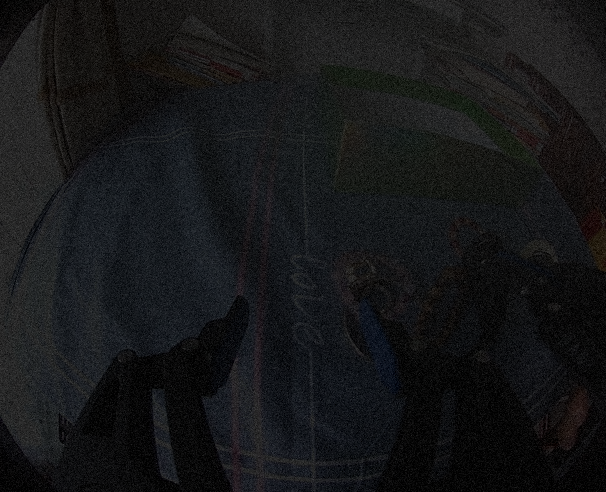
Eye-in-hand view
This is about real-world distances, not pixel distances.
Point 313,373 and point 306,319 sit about 0.035 m from each other.
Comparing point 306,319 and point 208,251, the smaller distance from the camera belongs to point 306,319.
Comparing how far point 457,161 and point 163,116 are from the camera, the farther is point 163,116.
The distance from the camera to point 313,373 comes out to 0.120 m.
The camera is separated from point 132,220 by 0.182 m.
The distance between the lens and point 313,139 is 0.261 m.
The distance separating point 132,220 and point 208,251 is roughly 0.100 m.
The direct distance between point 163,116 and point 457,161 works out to 0.438 m.
